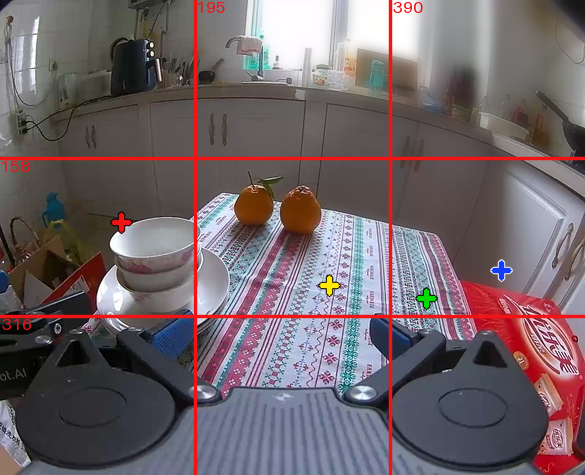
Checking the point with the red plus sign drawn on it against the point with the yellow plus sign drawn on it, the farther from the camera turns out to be the point with the red plus sign drawn on it.
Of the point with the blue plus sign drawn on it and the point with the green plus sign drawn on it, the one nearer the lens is the point with the green plus sign drawn on it.
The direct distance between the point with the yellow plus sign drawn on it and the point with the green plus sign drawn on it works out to 16.9 cm.
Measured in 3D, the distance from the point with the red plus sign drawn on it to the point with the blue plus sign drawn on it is 194.0 cm.
